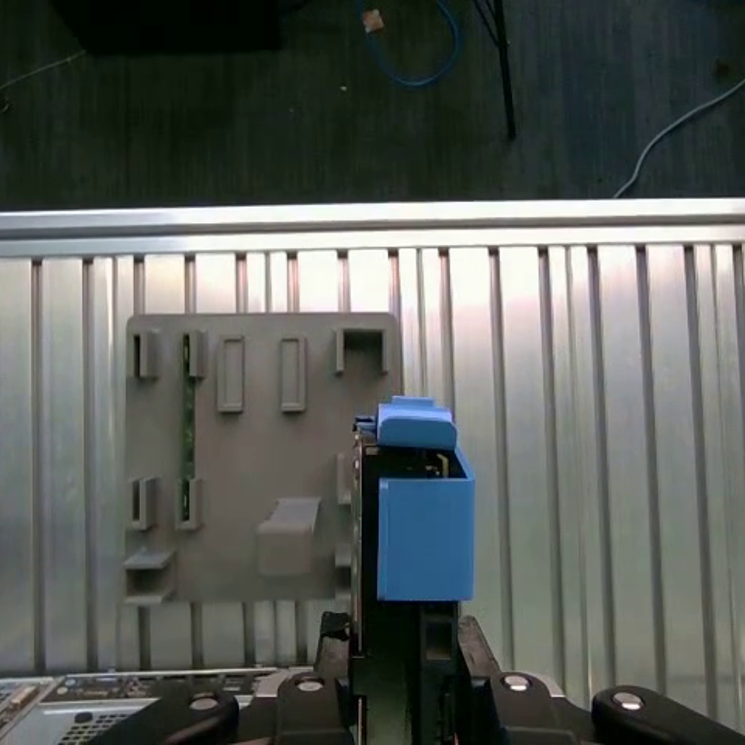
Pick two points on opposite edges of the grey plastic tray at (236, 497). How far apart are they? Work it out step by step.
True span ≈ 21.2 cm
Edges: (263, 315), (263, 598)
Span in pixels = 598 - 315 = 283 px
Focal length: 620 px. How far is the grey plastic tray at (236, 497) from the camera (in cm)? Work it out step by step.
Distance from the camera = focal length · true span / span in pixels = 620 · 21.2 / 283 = 46.4 cm
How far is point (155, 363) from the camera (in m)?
0.45
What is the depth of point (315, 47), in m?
1.33
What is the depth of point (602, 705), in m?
0.10
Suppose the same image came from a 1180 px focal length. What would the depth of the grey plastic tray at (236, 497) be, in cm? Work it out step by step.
Distance from the camera = focal length · true span / span in pixels = 1180 · 21.2 / 283 = 88.4 cm
